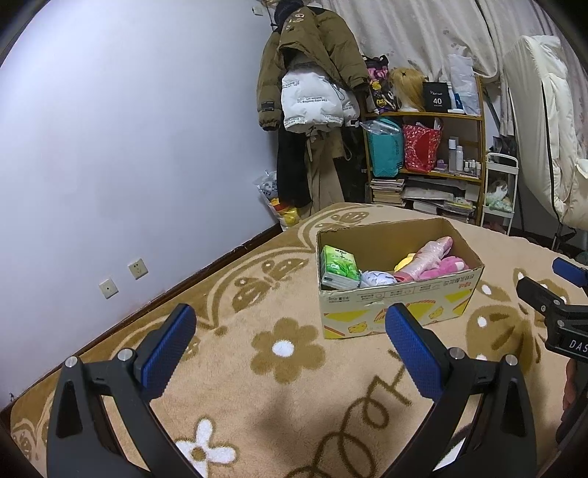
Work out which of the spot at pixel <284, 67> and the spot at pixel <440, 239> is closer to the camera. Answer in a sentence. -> The nearer one is the spot at pixel <440, 239>.
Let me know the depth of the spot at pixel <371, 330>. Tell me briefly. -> Maybe 30.2 centimeters.
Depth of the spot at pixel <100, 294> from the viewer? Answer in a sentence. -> The depth is 83.6 centimeters.
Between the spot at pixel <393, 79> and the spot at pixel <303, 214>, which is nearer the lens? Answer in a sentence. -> It looks like the spot at pixel <393, 79> is nearer.
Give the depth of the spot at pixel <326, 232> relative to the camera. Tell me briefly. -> About 37.9 centimeters from the camera.
